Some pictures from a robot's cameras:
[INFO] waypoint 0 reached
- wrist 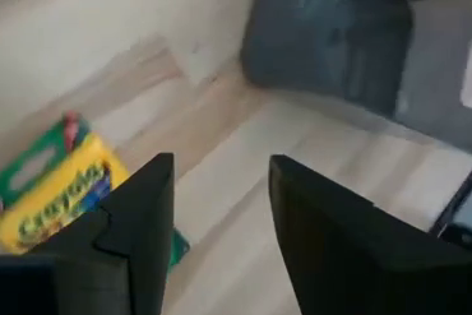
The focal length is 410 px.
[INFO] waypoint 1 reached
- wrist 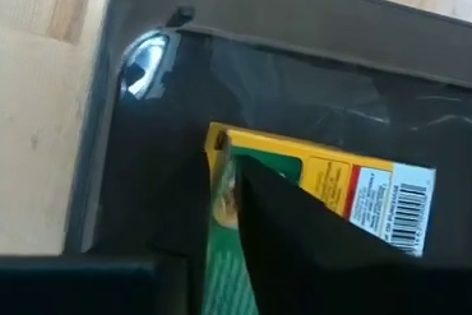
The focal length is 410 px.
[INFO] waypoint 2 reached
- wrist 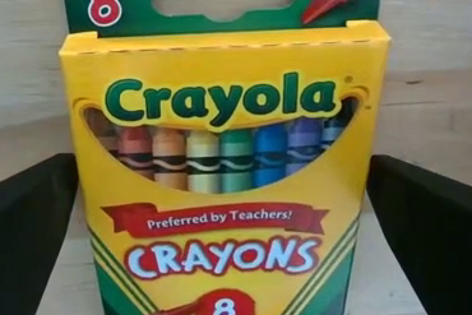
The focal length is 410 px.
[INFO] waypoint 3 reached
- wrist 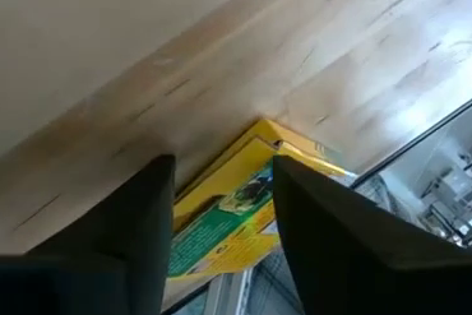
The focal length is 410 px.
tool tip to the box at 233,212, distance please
0.037 m.

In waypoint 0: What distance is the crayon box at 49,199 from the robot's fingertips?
0.145 m.

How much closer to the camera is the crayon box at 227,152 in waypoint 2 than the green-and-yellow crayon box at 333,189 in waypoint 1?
0.029 m.

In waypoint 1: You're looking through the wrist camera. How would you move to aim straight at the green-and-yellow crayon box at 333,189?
0.034 m right and 0.012 m down.

